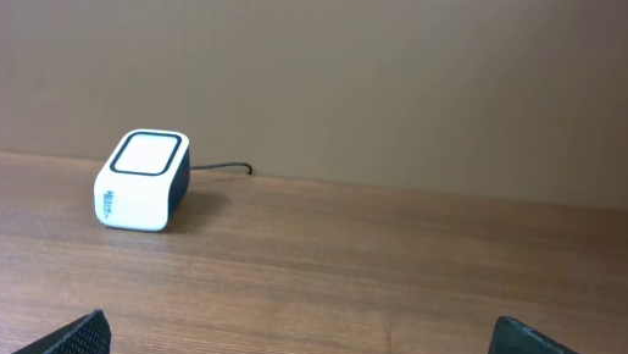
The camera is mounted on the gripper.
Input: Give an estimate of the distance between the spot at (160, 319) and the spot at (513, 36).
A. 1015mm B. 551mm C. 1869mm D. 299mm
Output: B.
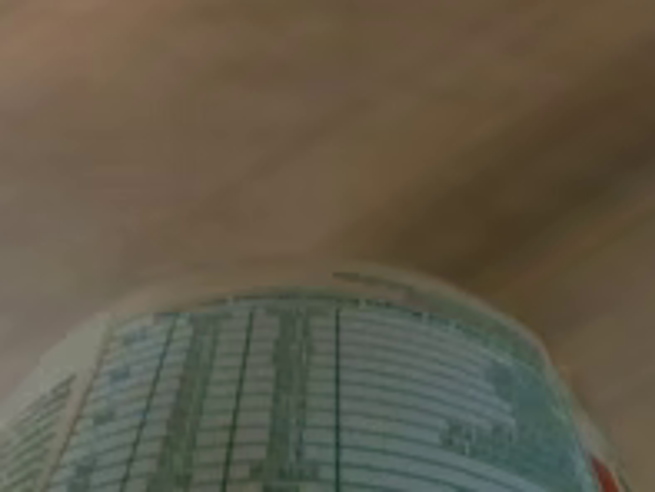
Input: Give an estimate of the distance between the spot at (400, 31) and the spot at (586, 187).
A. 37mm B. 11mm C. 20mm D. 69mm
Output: A.
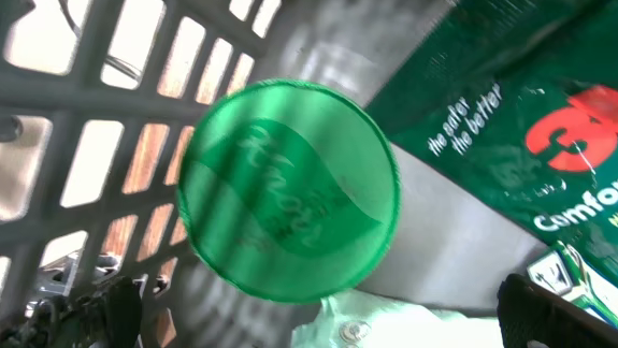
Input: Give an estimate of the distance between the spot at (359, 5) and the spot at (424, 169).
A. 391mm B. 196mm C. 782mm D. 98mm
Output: D.
